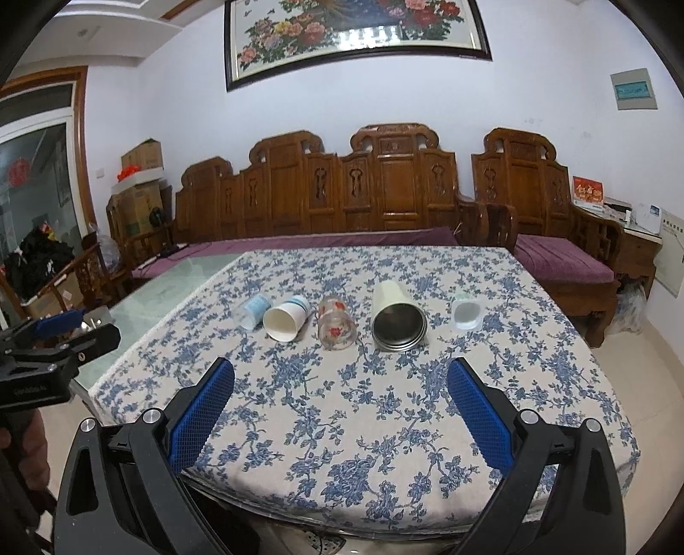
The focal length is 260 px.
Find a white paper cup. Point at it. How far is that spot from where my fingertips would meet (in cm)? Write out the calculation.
Where the fingertips would meet: at (342, 360), depth ≈ 12.9 cm
White paper cup: at (283, 320), depth ≈ 46.3 cm
Ahead = object depth − fingertip depth = 46.3 − 12.9 = 33.4 cm
Right of the fingertips ≈ -10.3 cm
Down from the fingertips ≈ 2.3 cm
Total distance = √(ahead² + right² + down²) = √(33.4² + (-10.3)² + 2.3²) = 35.0 cm
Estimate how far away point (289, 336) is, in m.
0.47
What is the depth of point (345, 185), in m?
1.48
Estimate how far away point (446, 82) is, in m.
1.11
